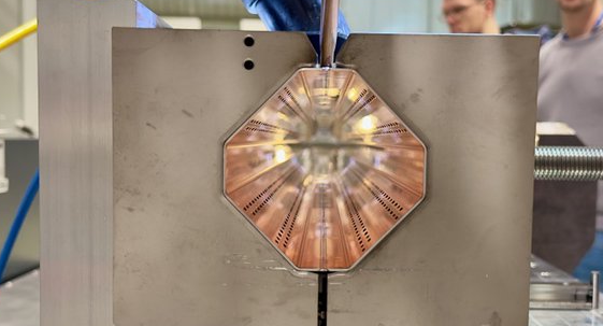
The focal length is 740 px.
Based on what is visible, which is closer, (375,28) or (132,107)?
(132,107)

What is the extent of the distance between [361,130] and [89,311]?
0.22 metres

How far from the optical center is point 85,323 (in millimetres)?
493

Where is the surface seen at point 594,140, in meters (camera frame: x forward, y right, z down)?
(1.79, 0.72, -0.06)

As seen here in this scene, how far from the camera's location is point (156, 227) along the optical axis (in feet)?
1.51

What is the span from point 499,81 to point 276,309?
194 mm

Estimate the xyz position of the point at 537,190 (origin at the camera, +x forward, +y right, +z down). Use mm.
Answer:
(1166, 376, 44)

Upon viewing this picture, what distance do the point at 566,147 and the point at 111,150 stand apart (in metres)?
0.43

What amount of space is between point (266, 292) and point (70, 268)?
0.13 meters

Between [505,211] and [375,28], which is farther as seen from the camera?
[375,28]

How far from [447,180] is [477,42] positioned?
8 centimetres

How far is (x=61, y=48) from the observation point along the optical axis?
1.60ft

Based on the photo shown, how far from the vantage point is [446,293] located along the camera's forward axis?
457 mm

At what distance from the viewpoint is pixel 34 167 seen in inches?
68.4

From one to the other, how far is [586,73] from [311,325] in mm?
1550

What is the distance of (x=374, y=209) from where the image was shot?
1.48 feet

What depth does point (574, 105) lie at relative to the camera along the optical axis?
1.82 meters

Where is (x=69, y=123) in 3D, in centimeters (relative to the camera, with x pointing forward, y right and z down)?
(49, -15, -3)

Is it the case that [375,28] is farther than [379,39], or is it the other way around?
[375,28]

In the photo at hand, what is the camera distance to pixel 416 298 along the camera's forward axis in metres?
0.46

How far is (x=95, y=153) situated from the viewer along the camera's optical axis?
0.49 m
